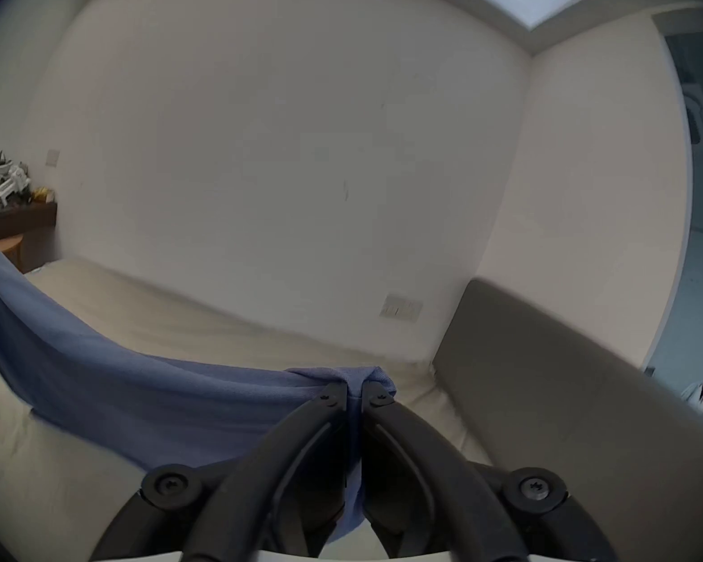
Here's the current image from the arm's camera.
Query: Give me the range from the camera to the spot at x=442, y=417.
Result: About 84.2cm.
Query: The spot at x=439, y=311 or the spot at x=553, y=198: which one is farther away from the camera?
Result: The spot at x=439, y=311.
Query: Need depth of the spot at x=184, y=189 from the camera.
Result: About 85.5cm.
Query: Give me the depth of the spot at x=446, y=209.
Result: About 99.7cm.
